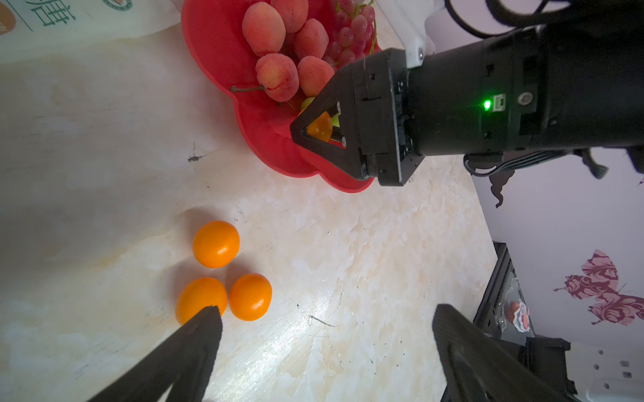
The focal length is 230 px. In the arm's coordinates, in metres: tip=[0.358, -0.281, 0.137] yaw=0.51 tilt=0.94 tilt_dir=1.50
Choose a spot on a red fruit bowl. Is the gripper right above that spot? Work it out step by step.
Red fruit bowl: pixel (218, 32)
Going straight down, the gripper lands at: (245, 294)
Gap right in the image ~ -0.044 m
Gap up in the image ~ 0.194 m
Image right, in the arm's axes = (cos(yaw), sin(yaw)) = (cos(0.51), sin(0.51)) = (0.873, 0.488)
Image up, in the arm's axes = (-sin(yaw), cos(yaw)) = (-0.488, 0.873)
Move = gap right * image right + gap up * image up = -0.044 * (0.873, 0.488) + 0.194 * (-0.488, 0.873) = (-0.133, 0.148) m
New position = tip + move = (0.358, -0.281) + (-0.133, 0.148) = (0.225, -0.133) m
Distance to move = sqrt((-0.133)**2 + 0.148**2) = 0.199 m
Lined up (within 0.02 m)? 0.199 >= 0.02, so no
